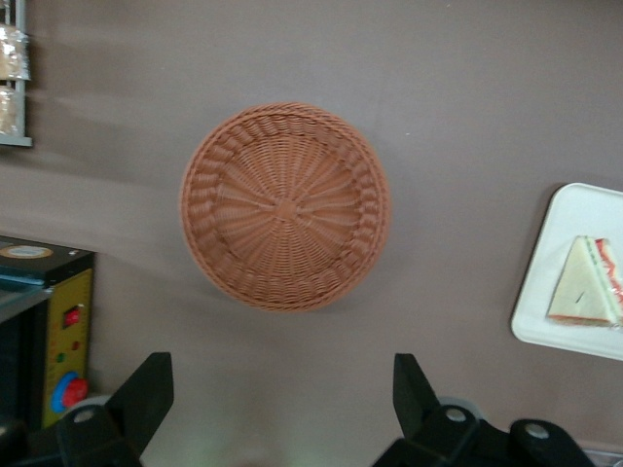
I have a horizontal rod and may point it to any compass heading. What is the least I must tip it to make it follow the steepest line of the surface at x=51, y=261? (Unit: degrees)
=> About 89°
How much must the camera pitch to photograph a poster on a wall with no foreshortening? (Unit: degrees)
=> About 79°
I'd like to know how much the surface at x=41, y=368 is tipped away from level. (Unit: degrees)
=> About 82°
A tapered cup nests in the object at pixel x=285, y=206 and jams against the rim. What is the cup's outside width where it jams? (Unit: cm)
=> About 27.4 cm
